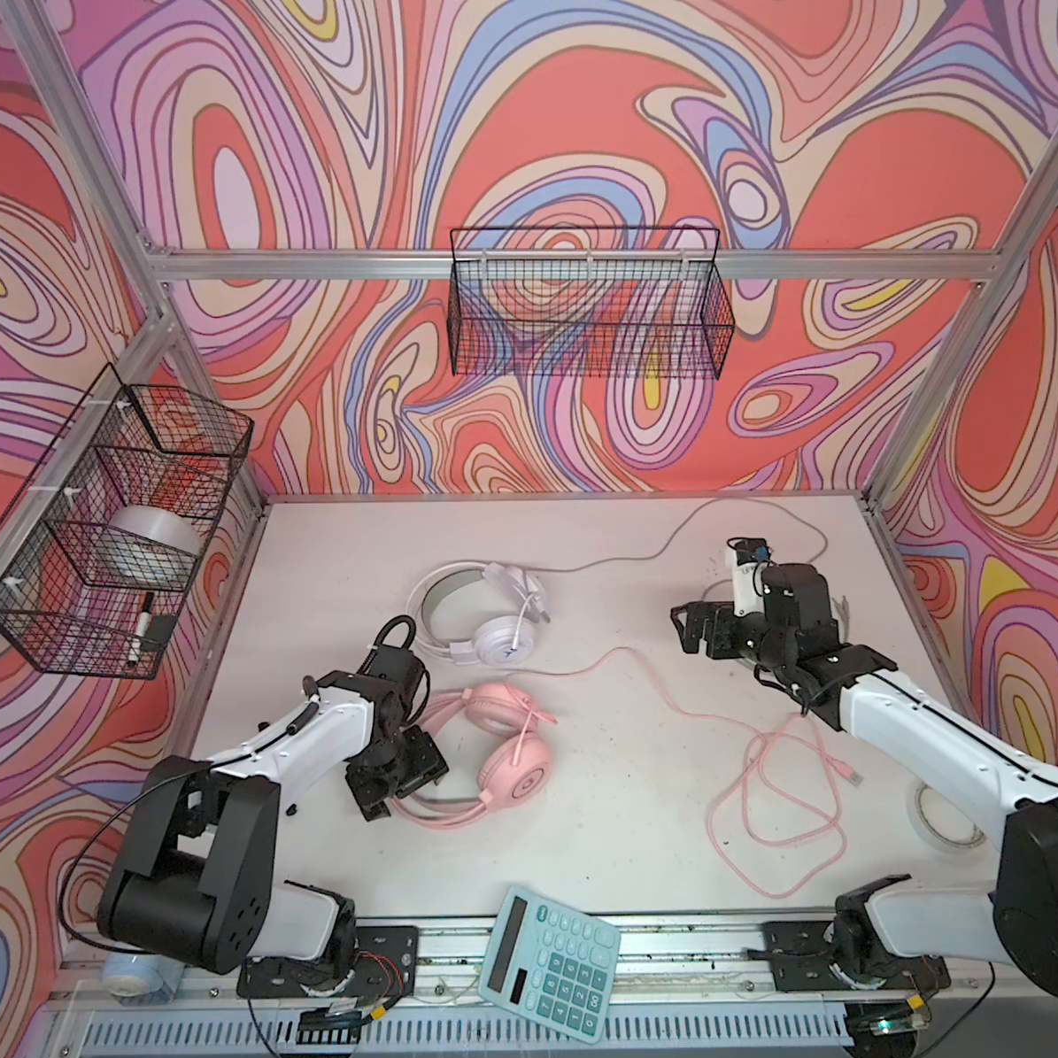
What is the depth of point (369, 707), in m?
0.629
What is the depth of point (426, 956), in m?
0.757
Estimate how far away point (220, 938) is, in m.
0.417
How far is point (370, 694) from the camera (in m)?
0.639
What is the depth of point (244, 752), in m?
0.496
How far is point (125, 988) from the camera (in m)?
0.666
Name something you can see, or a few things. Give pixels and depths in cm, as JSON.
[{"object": "grey tape roll", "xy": [163, 548], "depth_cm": 71.5}, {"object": "teal calculator", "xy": [545, 959], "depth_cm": 72.7}]
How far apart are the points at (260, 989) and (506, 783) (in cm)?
34.6
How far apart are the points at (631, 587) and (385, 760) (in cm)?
53.7
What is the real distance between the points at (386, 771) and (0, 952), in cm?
41.5
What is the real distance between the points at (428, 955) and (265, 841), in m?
0.412
